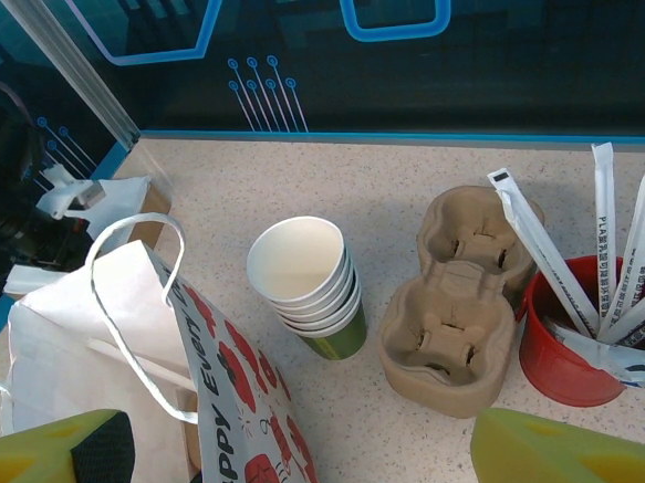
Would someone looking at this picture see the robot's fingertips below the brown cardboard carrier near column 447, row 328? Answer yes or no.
yes
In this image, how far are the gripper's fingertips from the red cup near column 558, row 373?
35.2 cm
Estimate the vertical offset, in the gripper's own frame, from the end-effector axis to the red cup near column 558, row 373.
down: 16.6 cm
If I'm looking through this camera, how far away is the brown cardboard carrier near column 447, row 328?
40.7 cm
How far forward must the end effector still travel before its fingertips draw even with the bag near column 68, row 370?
19.8 cm
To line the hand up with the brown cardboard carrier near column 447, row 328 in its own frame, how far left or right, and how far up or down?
right: 14.3 cm; down: 15.8 cm
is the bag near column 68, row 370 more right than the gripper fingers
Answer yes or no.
no
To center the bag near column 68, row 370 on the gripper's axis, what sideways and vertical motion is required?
left: 17.8 cm; down: 14.8 cm
